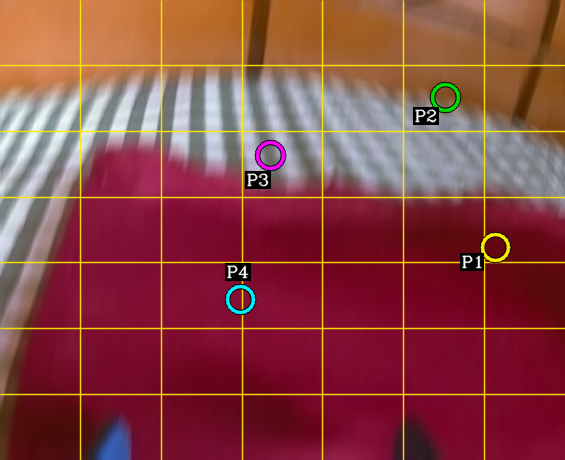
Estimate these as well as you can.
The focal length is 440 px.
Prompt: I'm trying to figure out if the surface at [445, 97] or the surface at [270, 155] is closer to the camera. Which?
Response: The surface at [270, 155].

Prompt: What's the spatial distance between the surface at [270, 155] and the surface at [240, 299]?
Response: 17.5 centimeters.

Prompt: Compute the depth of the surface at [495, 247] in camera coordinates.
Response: 24.1 centimeters.

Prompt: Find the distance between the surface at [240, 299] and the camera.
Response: 19.0 centimeters.

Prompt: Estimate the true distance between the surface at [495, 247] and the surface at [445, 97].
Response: 36.7 centimeters.

